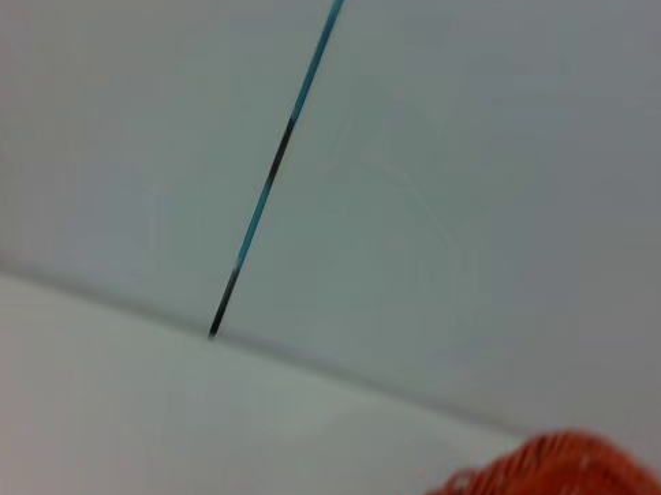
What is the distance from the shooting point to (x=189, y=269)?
0.461 meters

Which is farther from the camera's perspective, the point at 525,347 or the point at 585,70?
the point at 525,347

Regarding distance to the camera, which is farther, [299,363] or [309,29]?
[299,363]

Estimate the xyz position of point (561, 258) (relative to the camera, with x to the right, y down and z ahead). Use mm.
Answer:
(124, 6, 452)

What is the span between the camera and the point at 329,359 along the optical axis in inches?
19.44

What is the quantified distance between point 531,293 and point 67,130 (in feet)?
0.861

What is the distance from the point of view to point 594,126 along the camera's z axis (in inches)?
16.14

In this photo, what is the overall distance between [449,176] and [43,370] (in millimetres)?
227

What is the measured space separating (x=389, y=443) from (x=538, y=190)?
6.39 inches

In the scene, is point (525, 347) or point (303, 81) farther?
point (525, 347)

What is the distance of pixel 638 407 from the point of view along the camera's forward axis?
0.507 m

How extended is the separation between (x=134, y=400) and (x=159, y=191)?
0.108 meters

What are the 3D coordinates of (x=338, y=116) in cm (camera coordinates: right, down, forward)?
(0.4, -6.5, 40.9)

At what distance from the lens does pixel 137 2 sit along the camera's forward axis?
0.381 m

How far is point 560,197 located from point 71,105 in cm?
25.1

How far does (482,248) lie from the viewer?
450 mm

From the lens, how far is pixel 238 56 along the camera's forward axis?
1.292 feet

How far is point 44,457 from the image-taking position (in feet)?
1.231

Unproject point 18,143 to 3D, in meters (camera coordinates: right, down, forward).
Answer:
(-0.159, -0.053, 0.421)

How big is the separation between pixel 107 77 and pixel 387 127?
139mm

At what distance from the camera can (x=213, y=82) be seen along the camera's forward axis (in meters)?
0.401
